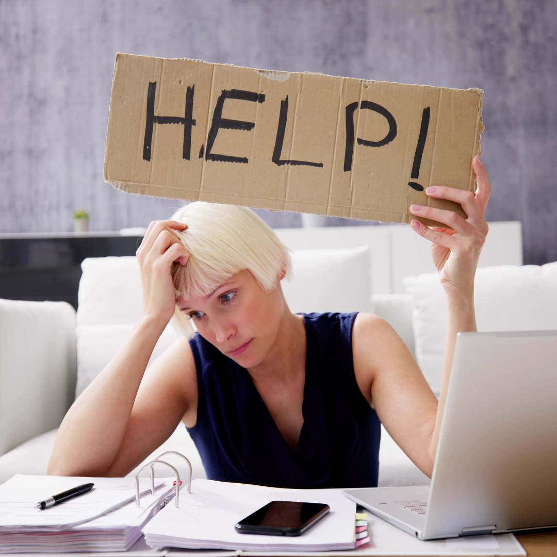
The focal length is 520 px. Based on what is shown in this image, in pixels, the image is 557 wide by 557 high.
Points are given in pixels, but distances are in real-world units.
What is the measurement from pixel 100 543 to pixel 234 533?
0.48 feet

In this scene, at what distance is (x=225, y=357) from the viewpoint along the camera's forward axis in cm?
112

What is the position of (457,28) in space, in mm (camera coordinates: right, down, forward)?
(1075, -1506, 3152)

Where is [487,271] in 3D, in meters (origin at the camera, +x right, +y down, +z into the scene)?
(0.73, -0.02, 1.84)

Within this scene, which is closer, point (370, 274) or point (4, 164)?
point (370, 274)

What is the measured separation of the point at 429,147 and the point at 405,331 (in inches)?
55.7

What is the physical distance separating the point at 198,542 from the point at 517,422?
0.34m

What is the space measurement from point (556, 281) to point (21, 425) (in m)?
1.78

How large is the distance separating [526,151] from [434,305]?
1.81 meters

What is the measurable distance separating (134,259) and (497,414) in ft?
5.65

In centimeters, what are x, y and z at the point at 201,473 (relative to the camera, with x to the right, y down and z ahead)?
(-22, 55, 148)

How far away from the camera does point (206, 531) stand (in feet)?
1.86

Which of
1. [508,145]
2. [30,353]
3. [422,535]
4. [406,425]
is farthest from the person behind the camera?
[508,145]

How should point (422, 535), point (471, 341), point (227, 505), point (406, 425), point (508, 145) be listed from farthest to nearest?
1. point (508, 145)
2. point (406, 425)
3. point (227, 505)
4. point (422, 535)
5. point (471, 341)

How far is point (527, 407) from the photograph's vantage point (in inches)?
19.0

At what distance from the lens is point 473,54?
10.3 ft

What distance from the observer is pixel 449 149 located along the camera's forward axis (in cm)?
64

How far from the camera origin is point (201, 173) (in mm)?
616

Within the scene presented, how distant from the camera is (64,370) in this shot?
72.5 inches

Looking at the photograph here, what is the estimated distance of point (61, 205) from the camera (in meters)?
3.36

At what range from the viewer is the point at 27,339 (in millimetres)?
1631

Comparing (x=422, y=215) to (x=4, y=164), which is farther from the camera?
(x=4, y=164)

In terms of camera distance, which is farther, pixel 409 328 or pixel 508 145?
pixel 508 145
